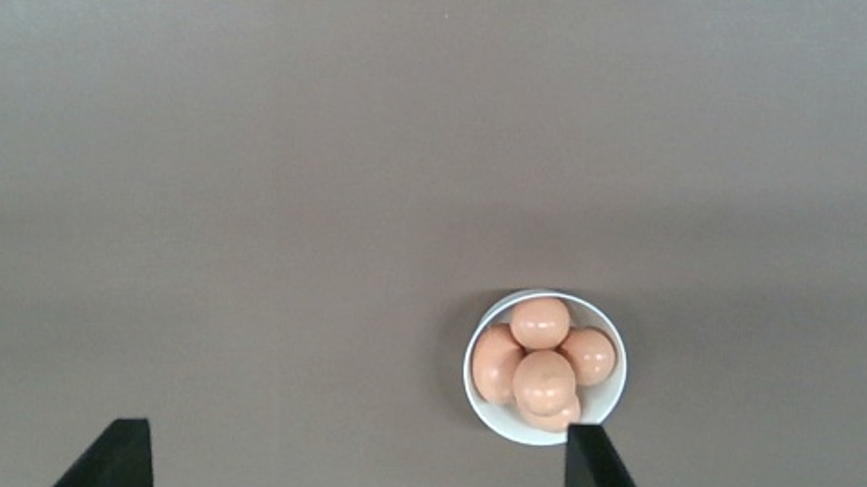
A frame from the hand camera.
Question: is the orange-brown egg @ (543, 383) sitting to the right of the fingers?
(A) No
(B) Yes
Answer: (B)

Question: Which way — left or right — should the gripper slide to line up with the bowl @ (599, 398)?
(A) right
(B) left
Answer: (A)

Question: Does moving the gripper forward 80cm result in the fingertips passing the bowl @ (599, 398)?
(A) No
(B) Yes
Answer: (B)

Question: Say the robot moves its gripper 16cm forward in the direction it's pointing. Would the fingertips end up past where they'd be level with the orange-brown egg @ (543, 383)?
(A) Yes
(B) No
Answer: (B)

